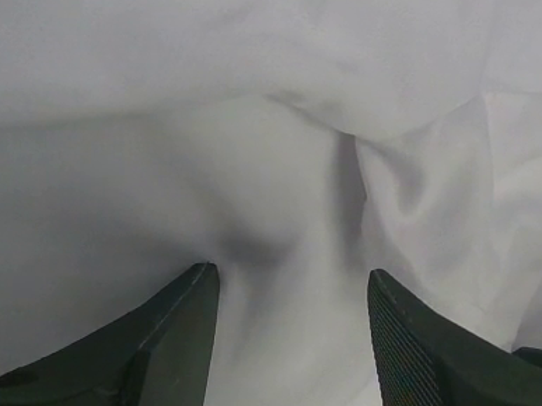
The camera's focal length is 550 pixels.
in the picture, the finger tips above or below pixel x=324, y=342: above
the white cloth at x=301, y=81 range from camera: 14.5 centimetres
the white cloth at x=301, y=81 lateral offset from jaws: 0.3 centimetres right
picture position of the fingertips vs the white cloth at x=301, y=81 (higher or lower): lower
